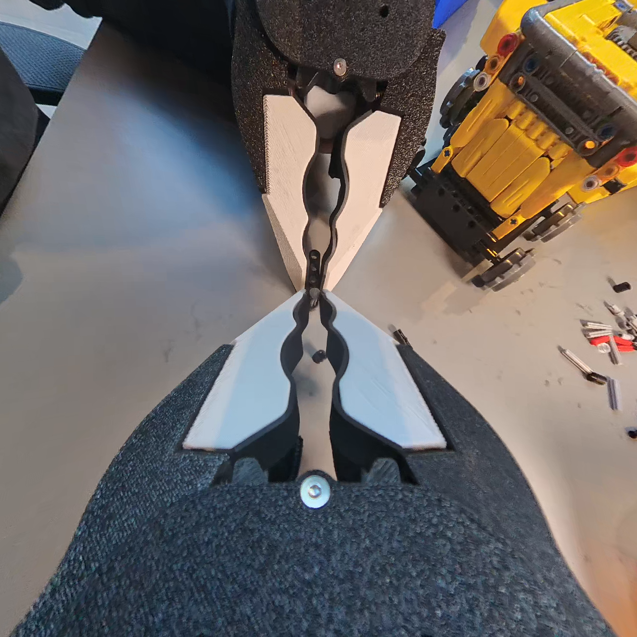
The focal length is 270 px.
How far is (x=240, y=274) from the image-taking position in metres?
0.174

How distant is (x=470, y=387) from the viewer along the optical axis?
0.592 feet

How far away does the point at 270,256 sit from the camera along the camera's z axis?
0.183 metres

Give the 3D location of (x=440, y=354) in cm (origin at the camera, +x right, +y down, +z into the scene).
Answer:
(8.4, 2.5, 18.4)

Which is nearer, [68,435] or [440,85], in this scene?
[68,435]

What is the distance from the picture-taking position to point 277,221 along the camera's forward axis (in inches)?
5.66

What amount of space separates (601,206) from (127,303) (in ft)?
1.417

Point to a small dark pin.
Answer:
(313, 296)

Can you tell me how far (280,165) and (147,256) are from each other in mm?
101

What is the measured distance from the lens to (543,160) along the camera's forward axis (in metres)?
0.147

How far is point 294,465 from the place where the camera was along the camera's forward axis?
144mm

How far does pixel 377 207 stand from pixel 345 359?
0.093 metres

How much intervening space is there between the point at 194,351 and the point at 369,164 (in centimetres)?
13.8

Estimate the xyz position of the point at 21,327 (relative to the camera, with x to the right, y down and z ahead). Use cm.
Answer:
(-15.6, 0.5, 14.0)

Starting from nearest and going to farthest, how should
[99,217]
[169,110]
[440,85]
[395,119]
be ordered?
[395,119]
[99,217]
[169,110]
[440,85]

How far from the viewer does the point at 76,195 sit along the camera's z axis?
16.9 cm

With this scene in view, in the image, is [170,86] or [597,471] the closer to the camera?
[597,471]

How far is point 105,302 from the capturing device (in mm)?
152

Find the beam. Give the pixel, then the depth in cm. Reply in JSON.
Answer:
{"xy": [314, 270], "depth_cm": 16.7}
